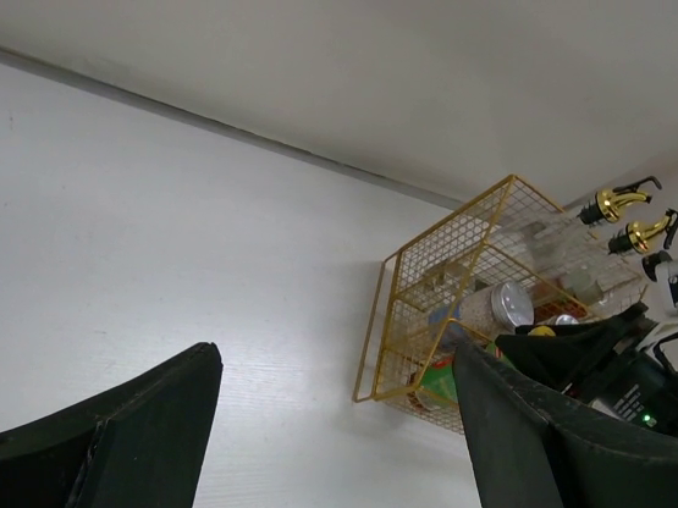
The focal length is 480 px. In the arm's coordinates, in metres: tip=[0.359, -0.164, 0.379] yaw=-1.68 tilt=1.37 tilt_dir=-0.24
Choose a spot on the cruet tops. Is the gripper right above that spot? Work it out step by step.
Cruet tops: at (617, 204)
Where the gripper would land: (128, 465)
Offset right in the image ≈ 0.337 m
Offset up in the image ≈ 0.224 m
Image right, in the arm's axes = (cos(yaw), sin(yaw)) = (cos(-1.68), sin(-1.68)) = (-0.109, -0.994)
Image up, in the arm's axes = (-sin(yaw), cos(yaw)) = (0.994, -0.109)
Move = offset right × image right + offset up × image up = 0.337 × (-0.109, -0.994) + 0.224 × (0.994, -0.109) = (0.186, -0.359) m
Goal = tip + move = (0.359, -0.164) + (0.186, -0.359) = (0.545, -0.523) m
Length of the move = √(0.186² + (-0.359)²) = 0.404 m
Lined up (within 0.02 m)? 0.404 ≥ 0.02, so no
